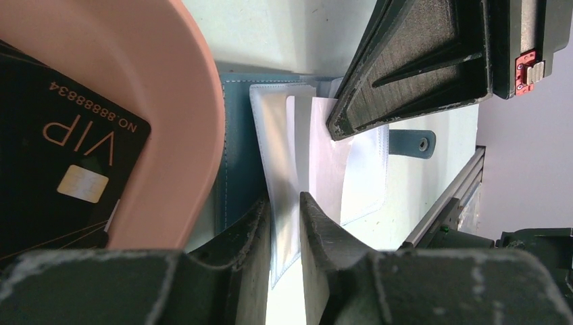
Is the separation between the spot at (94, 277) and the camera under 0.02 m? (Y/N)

N.

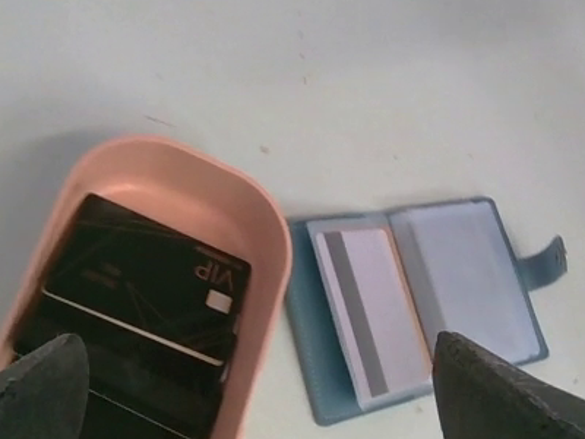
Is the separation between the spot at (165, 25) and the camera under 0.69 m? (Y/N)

Y.

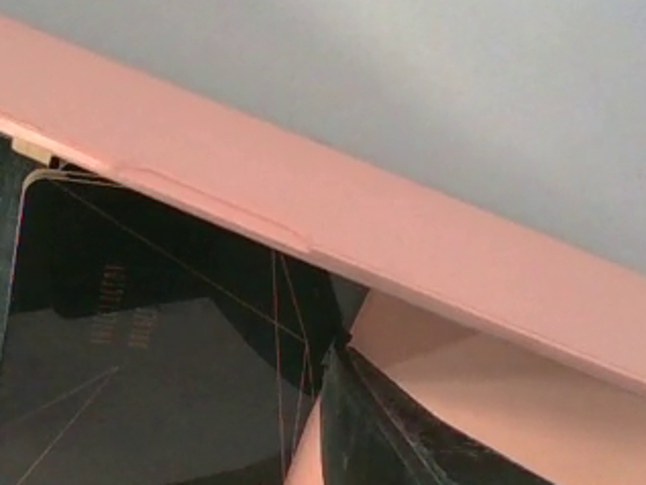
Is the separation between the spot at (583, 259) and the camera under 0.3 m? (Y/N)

Y.

